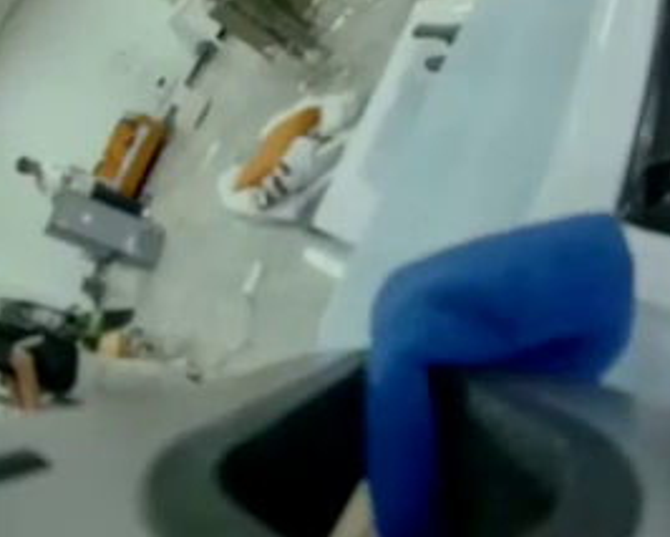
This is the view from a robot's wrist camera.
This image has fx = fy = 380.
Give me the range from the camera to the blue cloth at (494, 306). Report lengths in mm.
83 millimetres
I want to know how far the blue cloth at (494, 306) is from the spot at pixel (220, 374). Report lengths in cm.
244.0 centimetres
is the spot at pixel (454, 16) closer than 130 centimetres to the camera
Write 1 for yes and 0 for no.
1
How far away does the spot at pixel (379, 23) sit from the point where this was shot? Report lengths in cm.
218.0 centimetres
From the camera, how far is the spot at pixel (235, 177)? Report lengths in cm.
197.9 centimetres
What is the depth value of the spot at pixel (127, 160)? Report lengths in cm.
463.2 centimetres
